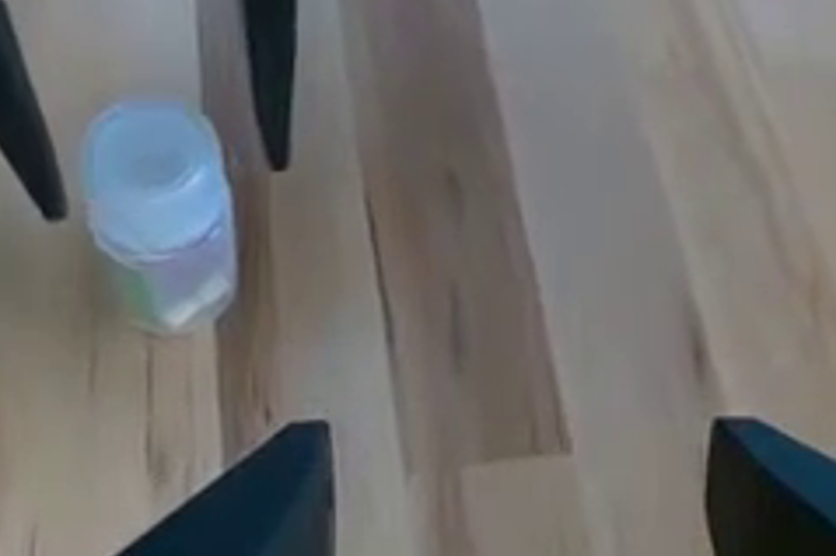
<question>Across, is the white cap bigger than 6 cm? Reply YES or NO.</question>
<answer>NO</answer>
<question>Along the viewing direction, how far away is the white cap in cm? Round it.</question>
<answer>About 25 cm from the camera.</answer>
